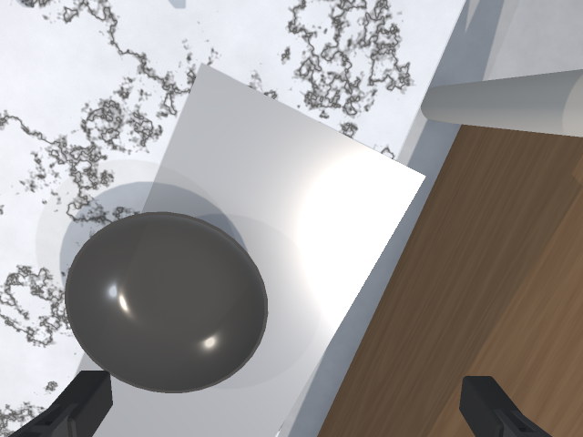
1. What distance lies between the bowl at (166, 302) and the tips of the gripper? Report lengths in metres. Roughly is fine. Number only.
0.32
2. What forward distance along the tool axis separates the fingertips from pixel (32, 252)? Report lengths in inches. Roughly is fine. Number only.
11
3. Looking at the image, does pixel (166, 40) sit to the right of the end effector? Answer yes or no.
no
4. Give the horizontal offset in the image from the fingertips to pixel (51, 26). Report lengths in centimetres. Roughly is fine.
left 19
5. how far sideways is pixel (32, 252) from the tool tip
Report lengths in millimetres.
left 242
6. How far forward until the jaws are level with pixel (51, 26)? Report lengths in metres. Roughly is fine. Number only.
0.27
